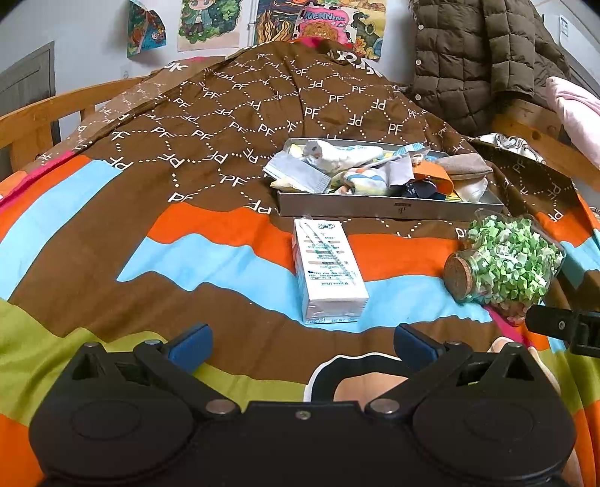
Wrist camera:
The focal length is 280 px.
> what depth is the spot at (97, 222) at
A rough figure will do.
roughly 22 centimeters
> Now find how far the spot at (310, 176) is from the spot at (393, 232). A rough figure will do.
roughly 14 centimeters
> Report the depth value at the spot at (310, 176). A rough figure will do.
roughly 39 centimeters
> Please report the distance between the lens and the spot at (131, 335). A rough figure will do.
roughly 17 centimeters
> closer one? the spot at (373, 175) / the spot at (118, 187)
the spot at (118, 187)
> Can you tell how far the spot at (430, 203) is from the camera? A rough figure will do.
roughly 37 centimeters
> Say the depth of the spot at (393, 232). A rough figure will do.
roughly 37 centimeters
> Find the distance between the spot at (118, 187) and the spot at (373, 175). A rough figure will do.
roughly 35 centimeters
